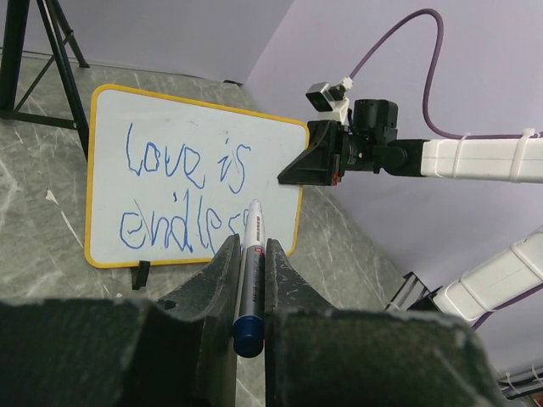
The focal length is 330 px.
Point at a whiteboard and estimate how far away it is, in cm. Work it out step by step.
Position in the image: (180, 165)
Edges: (88, 175), (301, 188)
Size in pixels = √((301 - 88)² + (188 - 175)²) = 213 px
True size ≈ 30.1 cm
Depth = focal length · true size / size in pixels = 330 · 30.1 / 213 = 46.6 cm
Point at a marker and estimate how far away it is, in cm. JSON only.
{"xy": [248, 331], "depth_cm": 4.4}
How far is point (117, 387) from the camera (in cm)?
3.0
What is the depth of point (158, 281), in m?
0.438
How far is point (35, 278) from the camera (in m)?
0.359
